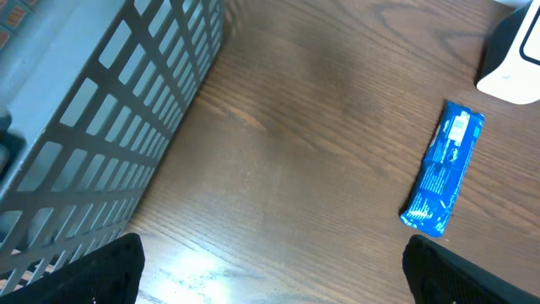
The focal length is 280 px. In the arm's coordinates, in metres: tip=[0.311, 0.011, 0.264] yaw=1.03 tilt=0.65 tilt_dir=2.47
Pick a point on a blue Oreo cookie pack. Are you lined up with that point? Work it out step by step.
Blue Oreo cookie pack: at (445, 163)
Where the gripper would land, going straight down: (249, 216)
Error right in the picture ≈ 0.264 m
Error up in the picture ≈ 0.073 m
Picture right, in the arm's axes = (cos(yaw), sin(yaw)) = (cos(1.03), sin(1.03)) = (0.515, 0.857)
Picture up, in the arm's axes = (-sin(yaw), cos(yaw)) = (-0.857, 0.515)
Move = error right × picture right + error up × picture up = 0.264 × (0.515, 0.857) + 0.073 × (-0.857, 0.515) = (0.073, 0.264) m
New position = tip + move = (0.311, 0.011) + (0.073, 0.264) = (0.384, 0.275) m
Distance to move = √(0.073² + 0.264²) = 0.274 m
Lined up (within 0.02 m)? 0.274 ≥ 0.02, so no
